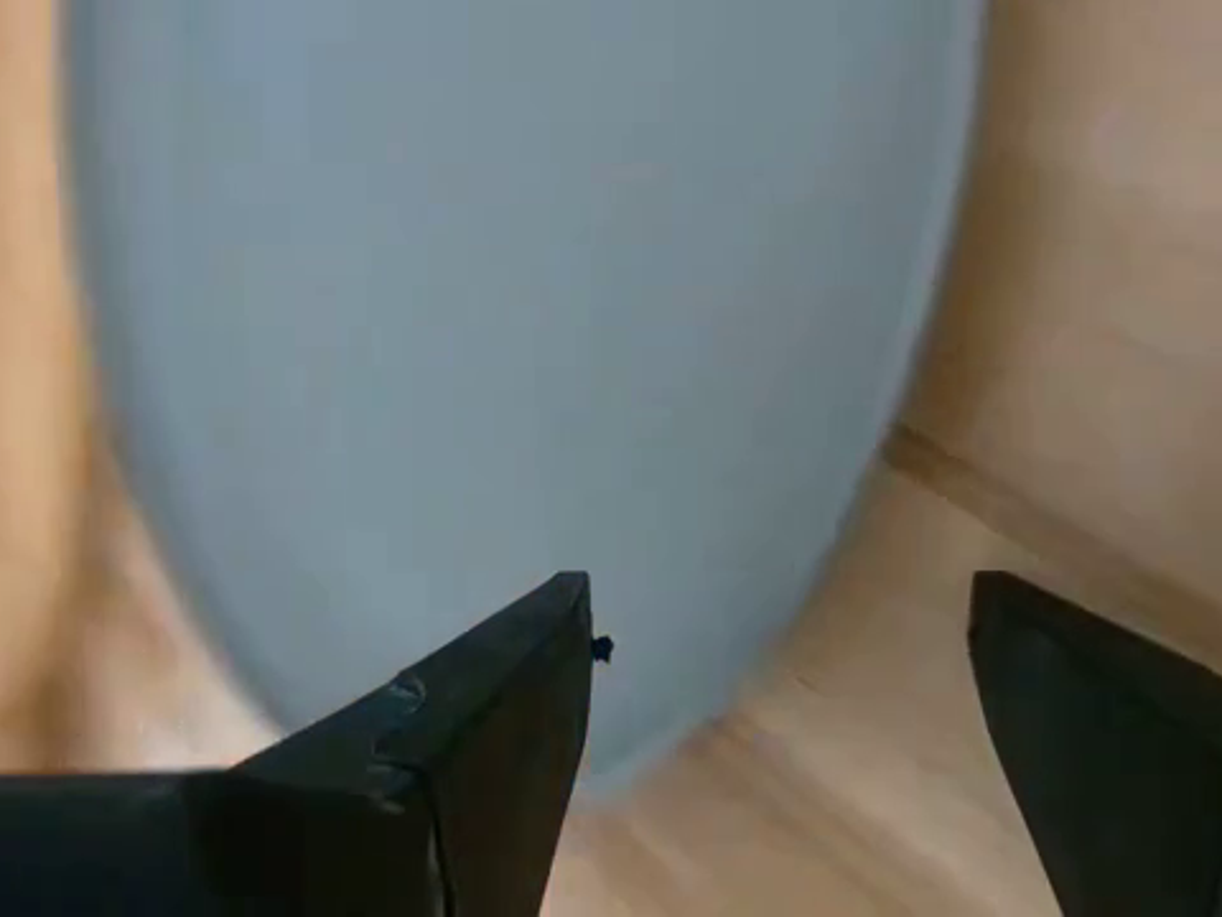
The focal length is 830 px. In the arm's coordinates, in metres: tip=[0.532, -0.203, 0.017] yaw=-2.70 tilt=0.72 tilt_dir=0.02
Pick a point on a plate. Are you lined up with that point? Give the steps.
Plate: at (510, 332)
Where the gripper would land if lowered vertically: (879, 581)
Gap right in the picture ≈ -0.071 m
Gap up in the picture ≈ 0.041 m
Picture right, in the arm's axes = (cos(yaw), sin(yaw)) = (cos(-2.70), sin(-2.70)) = (-0.904, -0.427)
Picture up, in the arm's axes = (-sin(yaw), cos(yaw)) = (0.427, -0.904)
Move = gap right * picture right + gap up * picture up = -0.071 * (-0.904, -0.427) + 0.041 * (0.427, -0.904) = (0.082, -0.007) m
New position = tip + move = (0.532, -0.203) + (0.082, -0.007) = (0.614, -0.210) m
Distance to move = sqrt(0.082^2 + (-0.007)^2) = 0.082 m
Lined up (within 0.02 m)? 0.082 >= 0.02, so no
